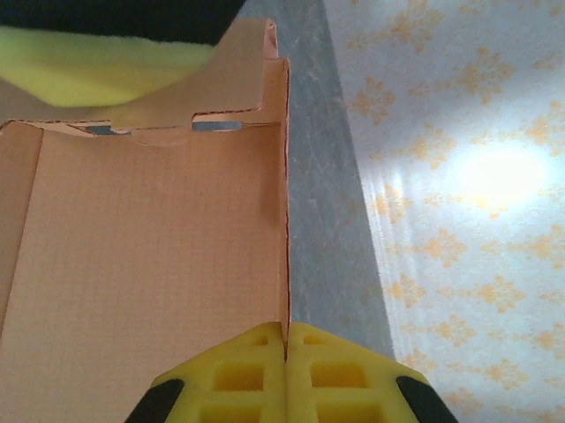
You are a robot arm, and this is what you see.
Question: At what distance from the camera does the spot at pixel (534, 115) appear in centimetres?
Answer: 37

Question: For the log: distance between the spot at pixel (450, 98) and the spot at pixel (534, 115) in centimetres?
Answer: 9

Question: Checking: how far is the spot at pixel (189, 181) from the spot at pixel (438, 131) in centimetres?
Answer: 37

Question: Please tell me the depth of the spot at pixel (351, 198) as seen from the camera. Measure in centimetres.
Answer: 45

Question: How do the spot at pixel (134, 193) and the spot at pixel (438, 131) compare, which is closer to the camera?
Answer: spot at pixel (134, 193)

Question: Is the separation between the spot at pixel (343, 374) and the camera under 4 cm? (Y/N)
Answer: N

Question: how much further is the spot at pixel (450, 98) than the spot at pixel (189, 181) from the cam
Measure in centimetres.
Answer: 26

Question: Judging from the image, how far is the spot at pixel (134, 193) from the spot at pixel (343, 374) in centimetres?
Answer: 11

